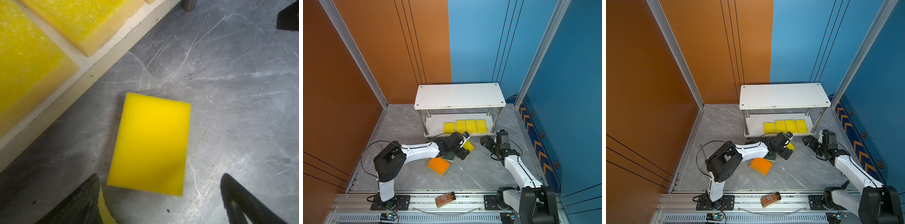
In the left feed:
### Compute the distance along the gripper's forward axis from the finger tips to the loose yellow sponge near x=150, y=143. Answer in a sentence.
Only counting the approach direction, the loose yellow sponge near x=150, y=143 is forward of the fingertip plane by 3.4 cm.

